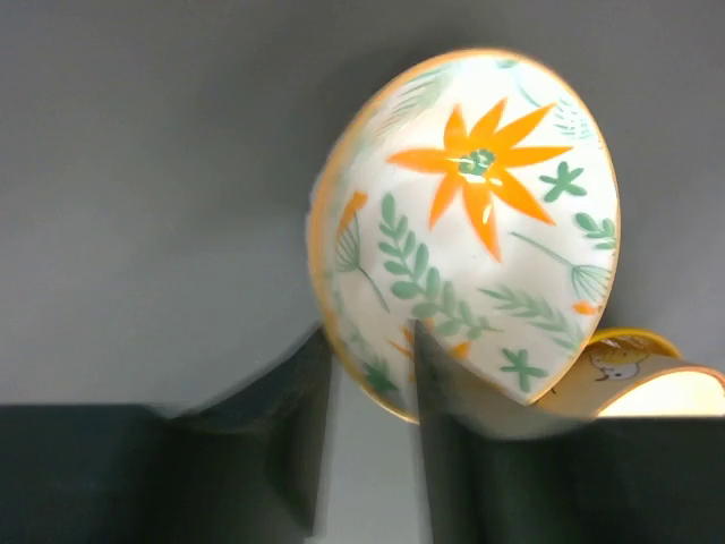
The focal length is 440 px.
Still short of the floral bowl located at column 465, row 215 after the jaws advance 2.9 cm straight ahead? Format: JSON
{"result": true}
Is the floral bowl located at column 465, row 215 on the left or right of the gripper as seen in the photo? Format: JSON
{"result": "right"}
